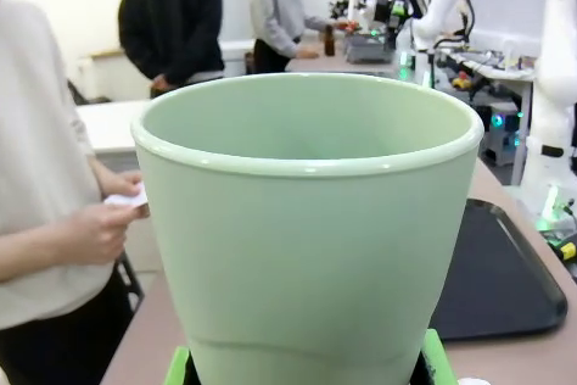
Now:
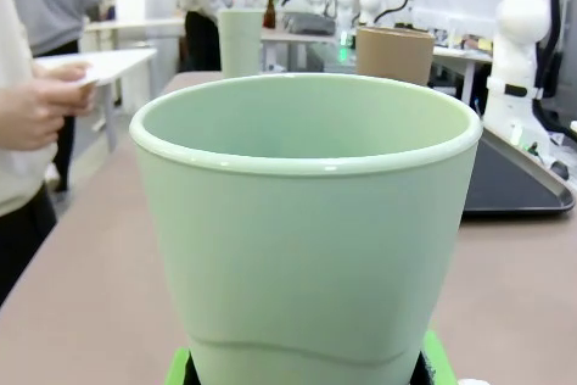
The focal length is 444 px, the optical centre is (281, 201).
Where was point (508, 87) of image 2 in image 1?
[544, 147]
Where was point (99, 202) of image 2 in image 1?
[159, 317]
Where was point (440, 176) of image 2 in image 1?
on the gripper
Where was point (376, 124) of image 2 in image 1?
moved
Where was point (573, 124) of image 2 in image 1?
out of view
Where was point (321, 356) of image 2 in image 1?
moved
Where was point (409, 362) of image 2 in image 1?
on the gripper
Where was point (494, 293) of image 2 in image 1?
out of view
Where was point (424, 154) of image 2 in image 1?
on the gripper
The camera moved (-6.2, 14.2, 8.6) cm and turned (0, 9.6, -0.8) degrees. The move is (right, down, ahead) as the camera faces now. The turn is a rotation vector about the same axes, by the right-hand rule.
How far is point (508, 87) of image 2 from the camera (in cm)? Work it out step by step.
Match in image 1: (544, 147)
Lens distortion: too large to triangulate
Depth by eye ≈ 88.0 cm
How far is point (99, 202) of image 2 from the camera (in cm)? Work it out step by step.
Match in image 1: (159, 317)
Lens distortion: too large to triangulate
Depth by eye ≈ 41.5 cm
